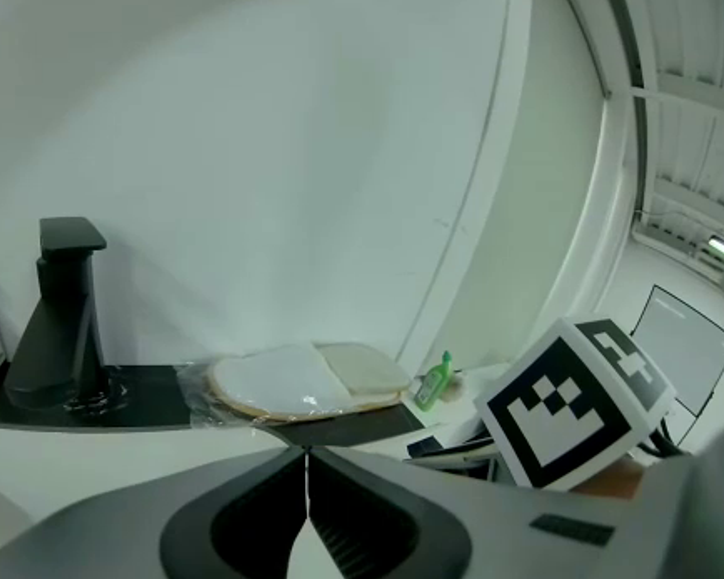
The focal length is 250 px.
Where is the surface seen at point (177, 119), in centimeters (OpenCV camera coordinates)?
(-15.9, -16.7, 17.5)

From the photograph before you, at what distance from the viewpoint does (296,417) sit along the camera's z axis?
24.4 centimetres

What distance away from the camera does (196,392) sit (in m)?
0.22

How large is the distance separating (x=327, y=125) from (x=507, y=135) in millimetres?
380

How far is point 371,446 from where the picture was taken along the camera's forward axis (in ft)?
0.84

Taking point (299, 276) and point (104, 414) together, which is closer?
point (104, 414)

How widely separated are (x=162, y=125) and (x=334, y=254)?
24.0 cm

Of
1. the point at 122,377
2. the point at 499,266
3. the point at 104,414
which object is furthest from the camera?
the point at 499,266

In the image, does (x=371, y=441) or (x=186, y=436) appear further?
(x=371, y=441)

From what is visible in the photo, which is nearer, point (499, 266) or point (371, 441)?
point (371, 441)

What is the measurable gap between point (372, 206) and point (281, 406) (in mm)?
275

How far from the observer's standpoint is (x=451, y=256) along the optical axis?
0.47 m

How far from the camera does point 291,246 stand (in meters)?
0.29

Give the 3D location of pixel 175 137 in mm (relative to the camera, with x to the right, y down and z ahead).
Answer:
(-163, -150, 180)

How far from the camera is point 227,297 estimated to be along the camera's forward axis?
26.6 centimetres

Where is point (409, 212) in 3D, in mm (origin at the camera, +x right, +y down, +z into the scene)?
(71, -113, 376)

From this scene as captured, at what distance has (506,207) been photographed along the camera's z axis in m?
0.79

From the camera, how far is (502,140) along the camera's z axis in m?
0.44

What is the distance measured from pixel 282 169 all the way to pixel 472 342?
103.4 cm

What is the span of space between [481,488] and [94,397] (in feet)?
1.03

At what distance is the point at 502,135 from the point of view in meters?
0.43

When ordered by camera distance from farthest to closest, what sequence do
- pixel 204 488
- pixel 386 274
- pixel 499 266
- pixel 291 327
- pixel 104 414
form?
pixel 499 266
pixel 386 274
pixel 291 327
pixel 104 414
pixel 204 488

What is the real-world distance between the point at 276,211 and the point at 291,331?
16.2 cm
